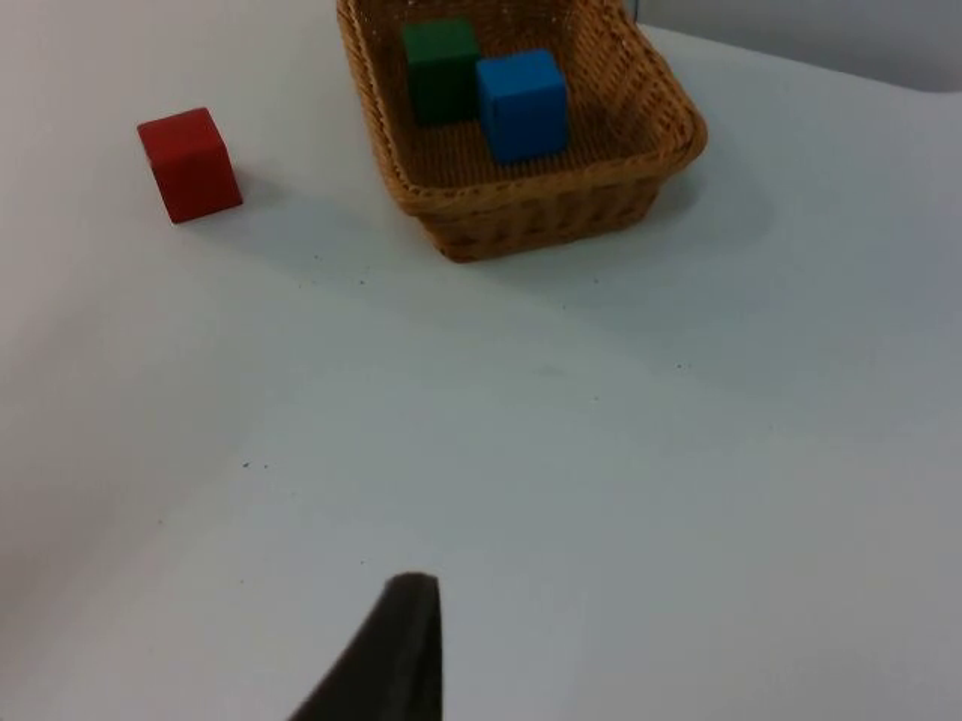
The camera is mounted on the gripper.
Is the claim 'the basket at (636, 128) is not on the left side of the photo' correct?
Yes
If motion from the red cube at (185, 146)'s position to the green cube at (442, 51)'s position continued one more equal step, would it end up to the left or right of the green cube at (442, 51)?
Right
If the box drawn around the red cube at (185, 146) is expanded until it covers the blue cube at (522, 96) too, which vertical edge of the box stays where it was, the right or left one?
Left
